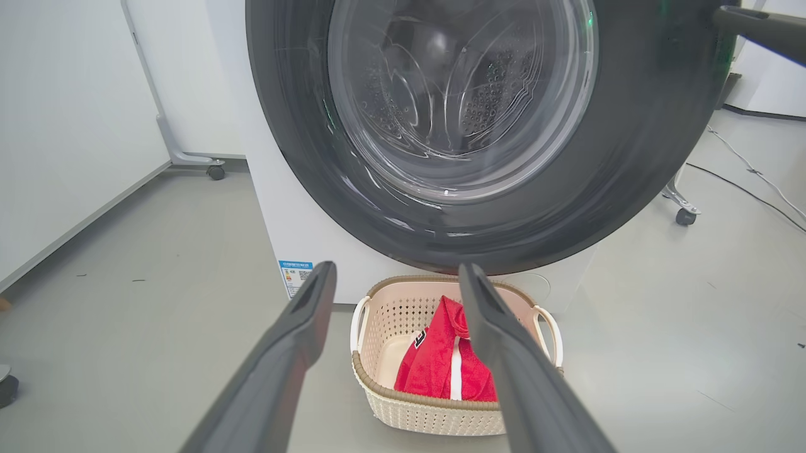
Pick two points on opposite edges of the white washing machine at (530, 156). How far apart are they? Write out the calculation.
Actual span ≈ 53.1 cm
Edges: (247, 156), (686, 156)
Span in pixels = 686 - 247 = 439 px
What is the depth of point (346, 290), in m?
0.616
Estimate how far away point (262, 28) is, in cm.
33.8
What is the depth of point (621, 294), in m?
0.735
